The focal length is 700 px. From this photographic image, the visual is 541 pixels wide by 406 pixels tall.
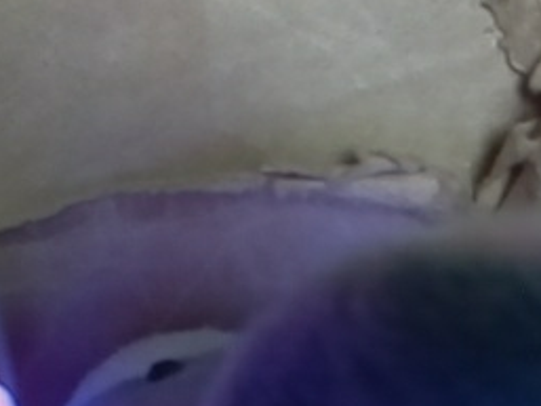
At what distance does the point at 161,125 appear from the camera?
0.072 m

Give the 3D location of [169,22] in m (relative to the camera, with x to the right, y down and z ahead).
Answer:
(-0.010, -0.018, 0.070)

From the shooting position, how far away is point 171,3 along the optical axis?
0.069 metres

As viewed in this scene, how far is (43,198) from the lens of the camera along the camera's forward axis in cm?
7.4

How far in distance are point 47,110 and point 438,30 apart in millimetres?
41

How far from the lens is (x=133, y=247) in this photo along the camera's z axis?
75 millimetres

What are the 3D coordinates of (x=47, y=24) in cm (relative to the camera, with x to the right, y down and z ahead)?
(-2.3, -1.9, 7.0)

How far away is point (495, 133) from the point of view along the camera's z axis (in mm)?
72

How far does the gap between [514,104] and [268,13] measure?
26 millimetres

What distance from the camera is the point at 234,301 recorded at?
7.5 centimetres

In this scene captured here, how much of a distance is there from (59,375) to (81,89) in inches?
1.25

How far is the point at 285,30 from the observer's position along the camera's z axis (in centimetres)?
7.0

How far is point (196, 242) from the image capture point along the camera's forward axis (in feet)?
0.244

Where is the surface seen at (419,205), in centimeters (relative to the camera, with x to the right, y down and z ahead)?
(1.5, 0.0, 7.3)

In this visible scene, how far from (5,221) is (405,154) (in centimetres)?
4.3

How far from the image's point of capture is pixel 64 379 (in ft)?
0.252
